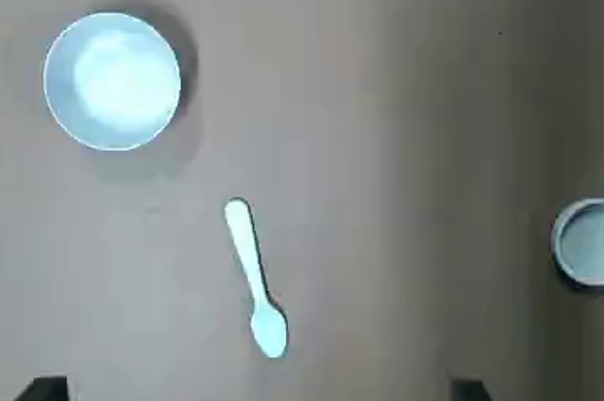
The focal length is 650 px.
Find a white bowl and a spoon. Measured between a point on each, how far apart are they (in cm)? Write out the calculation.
White bowl: pixel (111, 77), depth ~ 59.9 cm
Spoon: pixel (266, 321), depth ~ 63.6 cm
Offset in the image plane ~ 27.3 cm
Depth offset = 63.6 - 59.9 = 3.7 cm
Straight-line distance = sqrt(offset in the image plane**2 + depth offset**2) = sqrt(27.3**2 + 3.7**2) = 27.5 cm
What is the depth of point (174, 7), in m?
0.596
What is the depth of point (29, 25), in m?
0.598
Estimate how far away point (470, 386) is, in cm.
13.2
